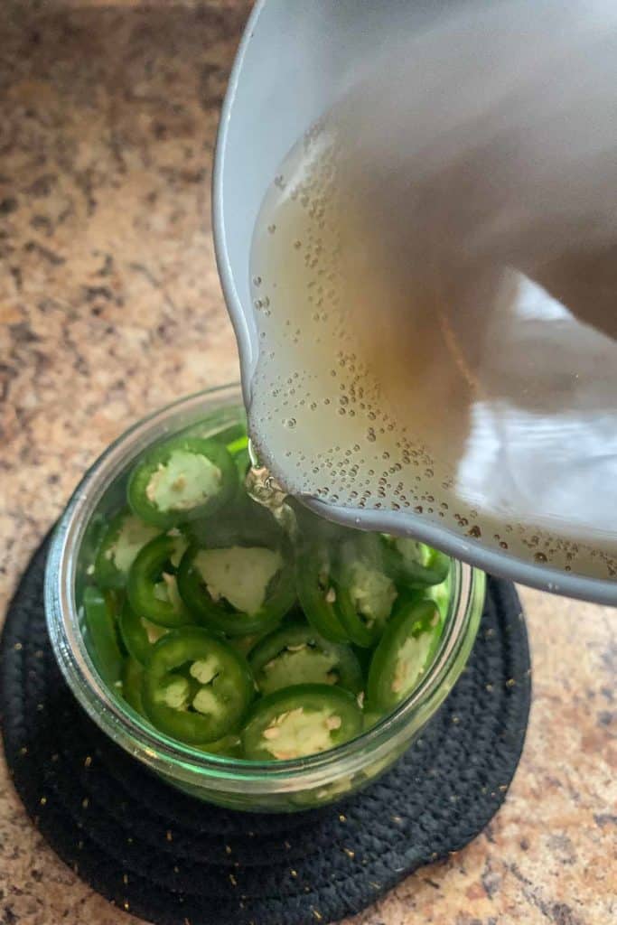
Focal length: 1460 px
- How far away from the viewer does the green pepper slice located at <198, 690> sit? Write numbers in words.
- thirty-four centimetres
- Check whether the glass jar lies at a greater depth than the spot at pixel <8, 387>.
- nope
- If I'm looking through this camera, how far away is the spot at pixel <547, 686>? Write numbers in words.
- thirty-nine centimetres
